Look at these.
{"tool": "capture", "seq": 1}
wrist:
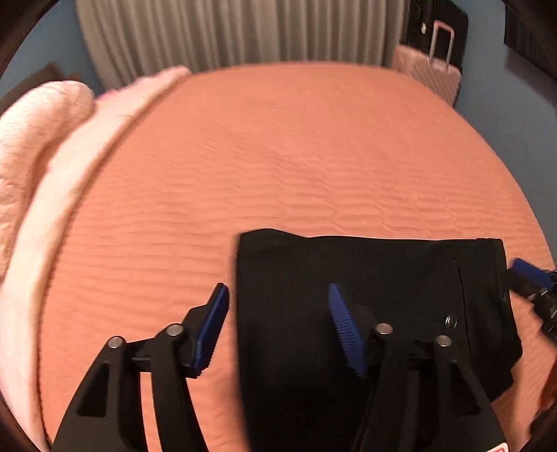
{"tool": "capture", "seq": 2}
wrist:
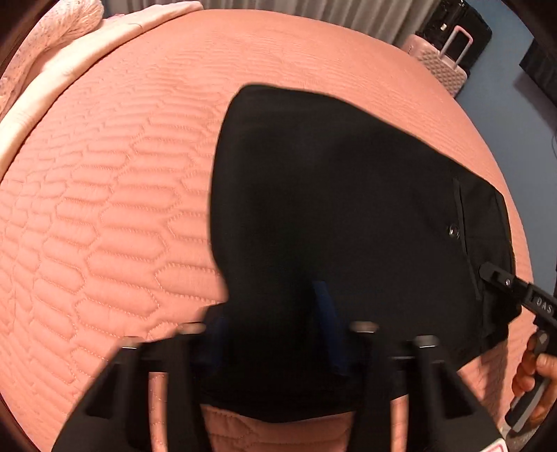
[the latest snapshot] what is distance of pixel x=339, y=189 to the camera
About 18.2 cm from the camera.
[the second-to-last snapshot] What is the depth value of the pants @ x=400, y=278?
22.6 cm or so.
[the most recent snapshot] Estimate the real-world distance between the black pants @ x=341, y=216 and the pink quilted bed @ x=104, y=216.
Approximately 21.3 cm.
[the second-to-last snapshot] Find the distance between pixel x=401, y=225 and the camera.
Roughly 28.0 cm from the viewpoint.
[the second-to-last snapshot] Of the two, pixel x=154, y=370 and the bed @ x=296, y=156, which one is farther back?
It would be the bed @ x=296, y=156.
